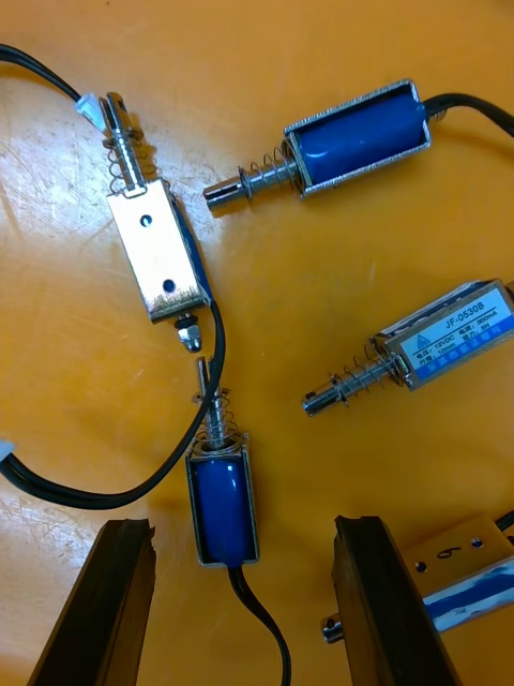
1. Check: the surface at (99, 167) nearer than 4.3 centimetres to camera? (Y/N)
N
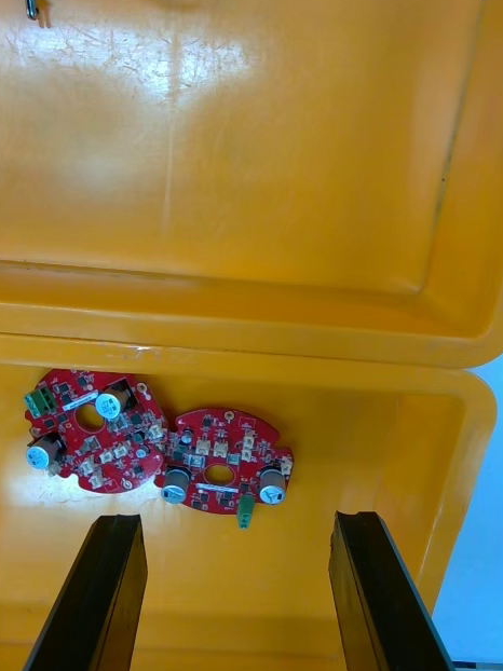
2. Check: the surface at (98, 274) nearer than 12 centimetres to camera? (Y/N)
N
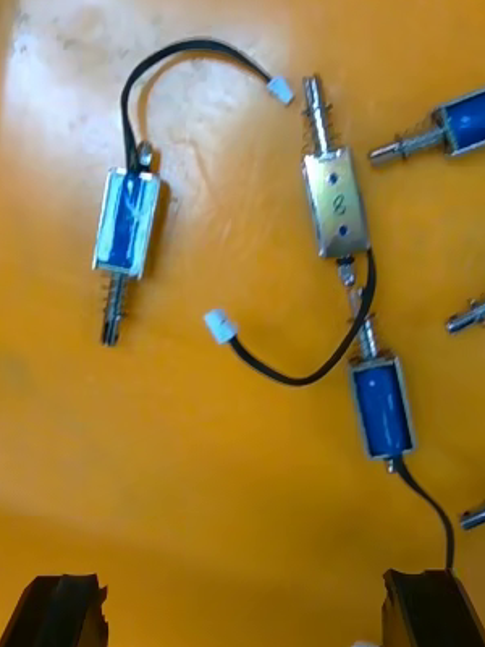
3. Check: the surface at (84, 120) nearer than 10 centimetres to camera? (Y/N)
N
